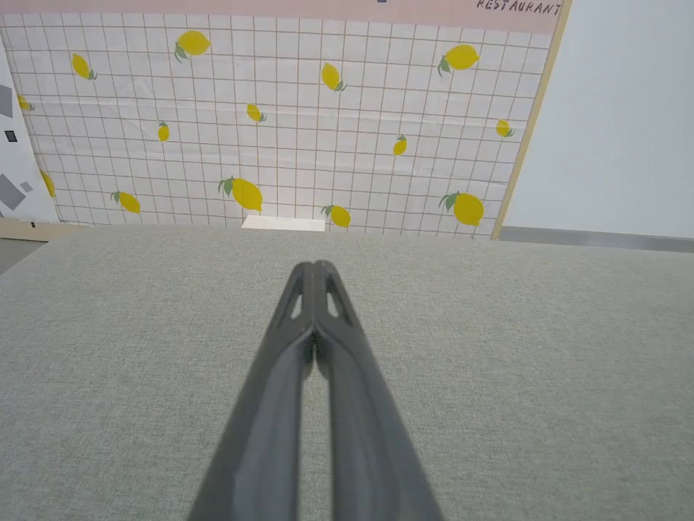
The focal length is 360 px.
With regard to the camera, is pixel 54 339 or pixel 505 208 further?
pixel 505 208

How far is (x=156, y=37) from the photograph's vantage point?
27.96 inches

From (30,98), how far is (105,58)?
24.2cm

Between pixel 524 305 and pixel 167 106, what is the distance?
85.2cm

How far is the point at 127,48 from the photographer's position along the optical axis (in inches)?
28.22

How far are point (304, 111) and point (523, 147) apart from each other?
539mm

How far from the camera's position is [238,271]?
1.108 ft

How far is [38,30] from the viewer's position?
0.68 m

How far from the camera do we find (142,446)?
0.19m

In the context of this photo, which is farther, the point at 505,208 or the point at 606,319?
the point at 505,208

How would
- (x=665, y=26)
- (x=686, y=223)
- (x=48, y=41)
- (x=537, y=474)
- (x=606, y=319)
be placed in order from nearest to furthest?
(x=537, y=474), (x=606, y=319), (x=48, y=41), (x=665, y=26), (x=686, y=223)

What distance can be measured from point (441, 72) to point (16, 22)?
3.209 ft

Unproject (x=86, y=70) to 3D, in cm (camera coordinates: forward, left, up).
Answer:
(73.0, 61.3, 45.0)

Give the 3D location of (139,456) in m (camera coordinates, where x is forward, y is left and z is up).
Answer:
(0.182, 0.114, -0.109)

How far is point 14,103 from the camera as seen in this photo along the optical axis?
750mm

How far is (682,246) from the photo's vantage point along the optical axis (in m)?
1.29

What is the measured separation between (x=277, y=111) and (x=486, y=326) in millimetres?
712

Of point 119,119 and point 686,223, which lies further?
point 686,223

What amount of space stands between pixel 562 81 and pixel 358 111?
592 mm

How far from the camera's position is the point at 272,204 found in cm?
94.3

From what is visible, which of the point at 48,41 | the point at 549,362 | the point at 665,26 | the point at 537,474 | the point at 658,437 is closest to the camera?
the point at 537,474

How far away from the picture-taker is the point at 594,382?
0.26 meters

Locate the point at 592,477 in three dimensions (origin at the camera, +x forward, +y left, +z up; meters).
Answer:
(0.204, -0.133, -0.118)
